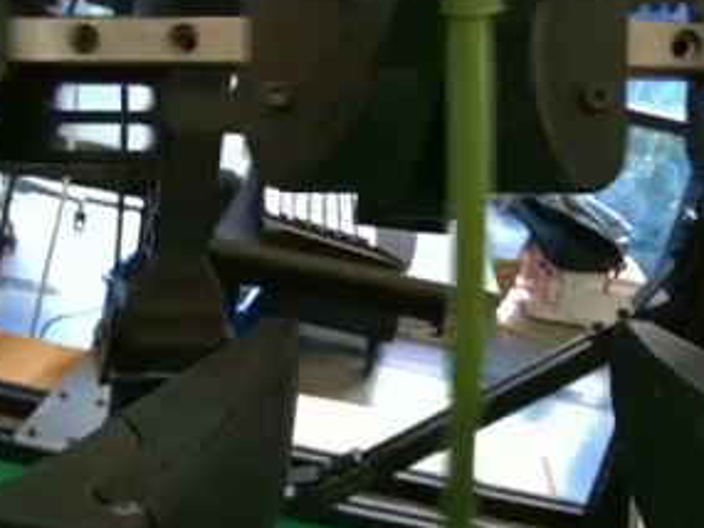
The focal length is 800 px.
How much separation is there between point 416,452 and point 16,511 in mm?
574

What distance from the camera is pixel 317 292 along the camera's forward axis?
0.964 meters

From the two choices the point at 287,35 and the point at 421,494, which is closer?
the point at 287,35

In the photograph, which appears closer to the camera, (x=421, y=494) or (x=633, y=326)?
(x=633, y=326)

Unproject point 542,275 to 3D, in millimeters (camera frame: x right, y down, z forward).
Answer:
(813, 45, 3387)

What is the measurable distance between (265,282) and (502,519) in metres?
0.403

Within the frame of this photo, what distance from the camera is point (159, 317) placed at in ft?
1.783

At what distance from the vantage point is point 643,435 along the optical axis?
3.75 inches

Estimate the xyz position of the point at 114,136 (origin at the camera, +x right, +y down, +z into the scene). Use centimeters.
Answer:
(-5.2, -2.8, 17.6)

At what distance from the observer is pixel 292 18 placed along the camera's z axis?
5.58 inches

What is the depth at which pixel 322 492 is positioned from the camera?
64.4 cm

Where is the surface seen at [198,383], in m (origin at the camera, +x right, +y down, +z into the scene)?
(-0.016, 0.012, 0.085)

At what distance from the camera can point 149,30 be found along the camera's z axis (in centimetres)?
16.0

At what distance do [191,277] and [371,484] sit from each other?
0.225m

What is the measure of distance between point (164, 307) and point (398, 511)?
260mm

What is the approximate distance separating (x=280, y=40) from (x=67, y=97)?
0.058 m

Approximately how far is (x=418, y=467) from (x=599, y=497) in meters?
0.157

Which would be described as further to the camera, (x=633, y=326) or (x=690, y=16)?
(x=690, y=16)

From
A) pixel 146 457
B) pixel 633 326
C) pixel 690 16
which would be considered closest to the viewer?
pixel 146 457

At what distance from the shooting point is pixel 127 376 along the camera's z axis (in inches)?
21.62

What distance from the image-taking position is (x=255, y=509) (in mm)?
85

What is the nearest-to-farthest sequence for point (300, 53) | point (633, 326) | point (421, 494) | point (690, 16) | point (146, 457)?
point (146, 457) < point (633, 326) < point (300, 53) < point (690, 16) < point (421, 494)

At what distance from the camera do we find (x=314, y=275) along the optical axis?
953 millimetres
